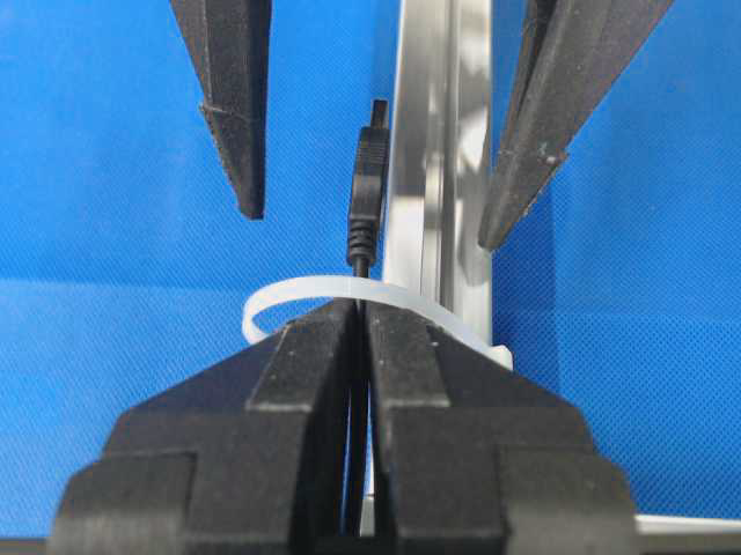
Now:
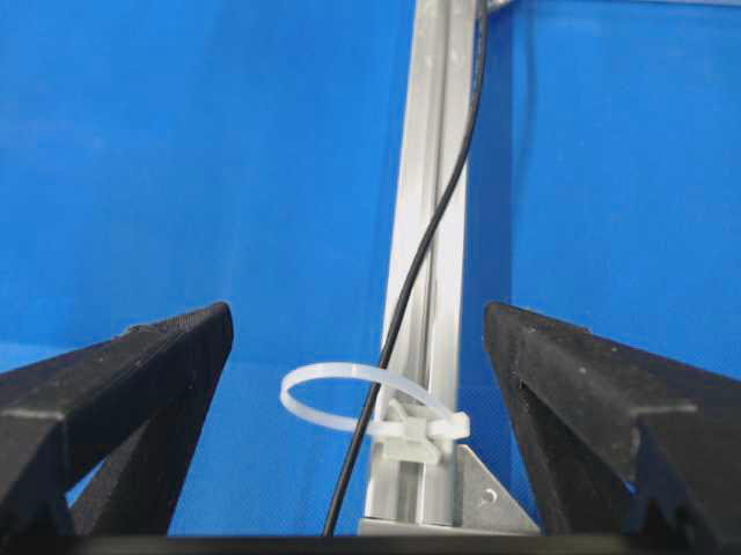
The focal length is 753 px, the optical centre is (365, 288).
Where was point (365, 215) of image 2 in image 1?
[352, 92]
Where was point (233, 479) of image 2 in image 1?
hidden
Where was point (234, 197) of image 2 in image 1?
[181, 75]
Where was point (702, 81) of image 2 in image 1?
out of view
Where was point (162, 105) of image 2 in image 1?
out of view
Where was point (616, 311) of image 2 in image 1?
[686, 202]
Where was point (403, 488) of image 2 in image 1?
hidden
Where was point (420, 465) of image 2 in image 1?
hidden
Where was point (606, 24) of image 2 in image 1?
out of view
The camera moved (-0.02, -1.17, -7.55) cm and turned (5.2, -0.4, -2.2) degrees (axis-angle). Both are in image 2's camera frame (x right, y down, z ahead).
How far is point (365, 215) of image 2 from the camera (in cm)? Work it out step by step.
Match in image 1: (352, 92)
Lens distortion: small
Without the rotation = (352, 92) rotated by (-5.2, 0.4, 2.2) degrees = (364, 163)
Parallax in y = 163 − 215 = -52 px
Pixels from centre = 163 − 288 = -125 px
Depth = (focal length × move down − pixels from centre × move ahead) ÷ parallax = (753 × (-1.17) − (-125) × (-7.55)) ÷ (-52) = (-881.01 − 943.75) ÷ (-52) = -1824.76 ÷ (-52) = 35.1 cm
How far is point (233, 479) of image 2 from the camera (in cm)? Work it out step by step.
Match in image 1: hidden, so can't triangulate
Estimated depth ≈ 28.6 cm
